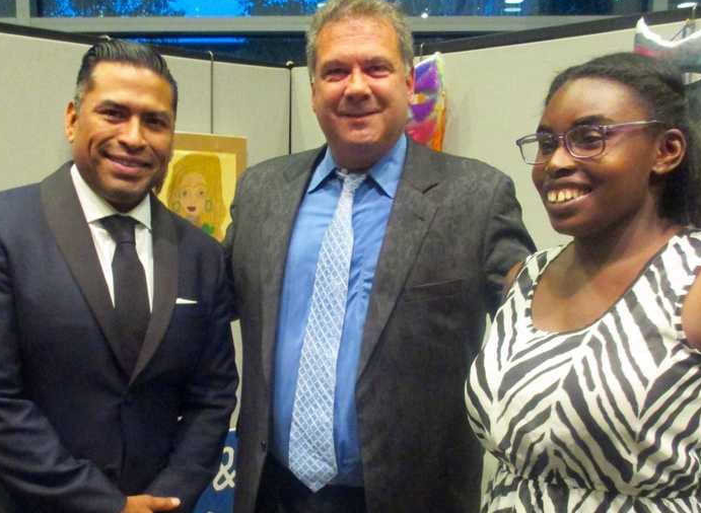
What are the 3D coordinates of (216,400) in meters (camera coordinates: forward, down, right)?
(1.61, 0.29, -0.27)

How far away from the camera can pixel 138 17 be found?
4132 mm

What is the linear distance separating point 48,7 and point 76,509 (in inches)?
138

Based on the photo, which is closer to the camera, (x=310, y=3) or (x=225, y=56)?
(x=225, y=56)

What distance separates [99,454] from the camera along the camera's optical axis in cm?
144

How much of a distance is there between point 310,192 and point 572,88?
655 mm

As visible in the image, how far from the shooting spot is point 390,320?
1521 millimetres

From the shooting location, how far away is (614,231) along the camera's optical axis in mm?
1211

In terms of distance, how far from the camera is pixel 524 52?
2067 mm

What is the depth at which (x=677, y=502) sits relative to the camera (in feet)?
3.65

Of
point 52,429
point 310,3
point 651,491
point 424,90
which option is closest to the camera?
point 651,491

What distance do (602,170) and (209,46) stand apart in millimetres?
3478

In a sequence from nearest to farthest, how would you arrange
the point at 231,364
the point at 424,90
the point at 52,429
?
the point at 52,429, the point at 231,364, the point at 424,90

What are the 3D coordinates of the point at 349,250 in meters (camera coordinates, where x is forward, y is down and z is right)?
(1.57, -0.01, 0.00)

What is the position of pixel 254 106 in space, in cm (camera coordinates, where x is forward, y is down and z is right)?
(251, -47, -30)

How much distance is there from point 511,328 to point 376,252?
378 millimetres

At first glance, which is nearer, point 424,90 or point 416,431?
point 416,431

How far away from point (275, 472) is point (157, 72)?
819mm

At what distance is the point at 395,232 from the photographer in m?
1.56

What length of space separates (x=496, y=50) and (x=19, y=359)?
140cm

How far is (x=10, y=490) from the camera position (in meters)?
1.42

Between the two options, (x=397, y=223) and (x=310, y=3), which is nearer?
(x=397, y=223)

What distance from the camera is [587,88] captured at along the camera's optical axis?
1.20 metres
